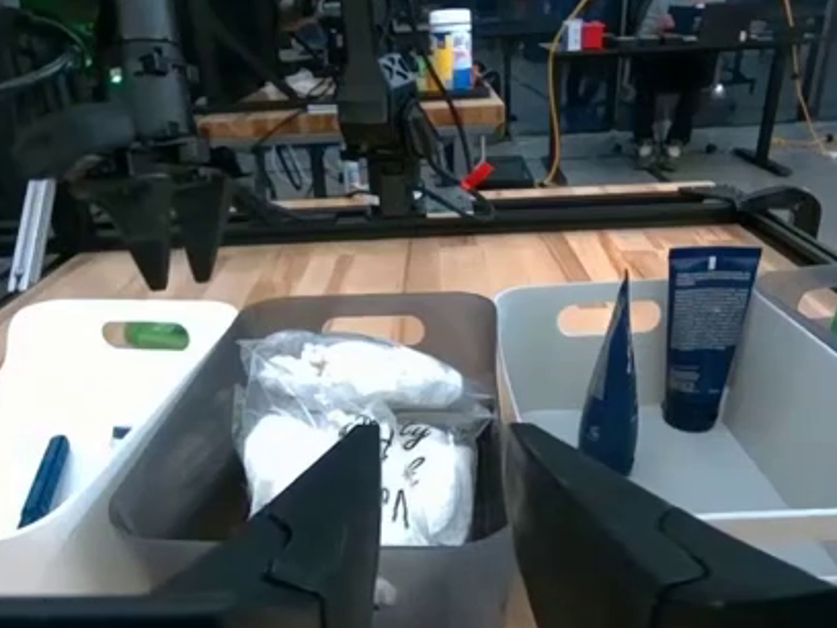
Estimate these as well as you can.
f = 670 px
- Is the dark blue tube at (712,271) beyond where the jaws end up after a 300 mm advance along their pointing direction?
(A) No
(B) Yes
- A
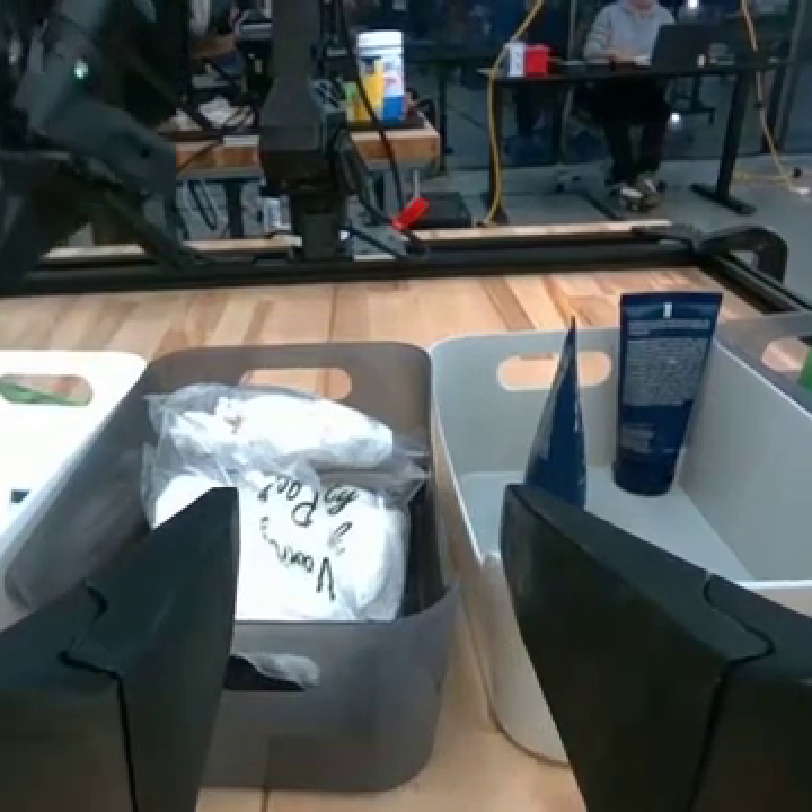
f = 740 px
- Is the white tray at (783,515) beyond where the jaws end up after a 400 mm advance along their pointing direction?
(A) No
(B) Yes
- A
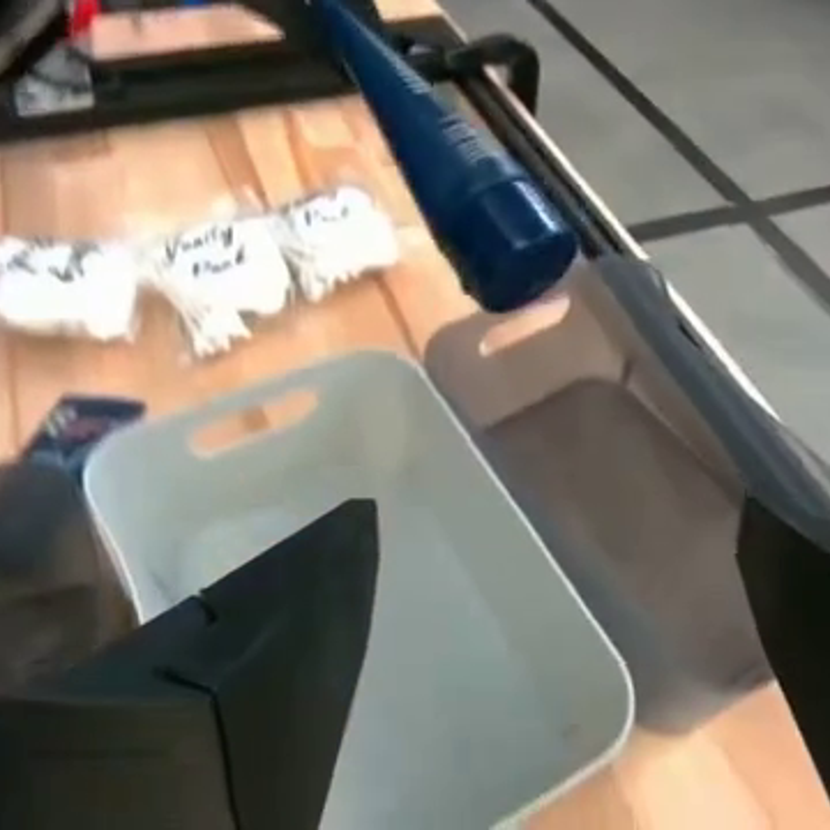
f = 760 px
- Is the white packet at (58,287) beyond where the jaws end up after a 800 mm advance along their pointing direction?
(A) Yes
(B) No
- B
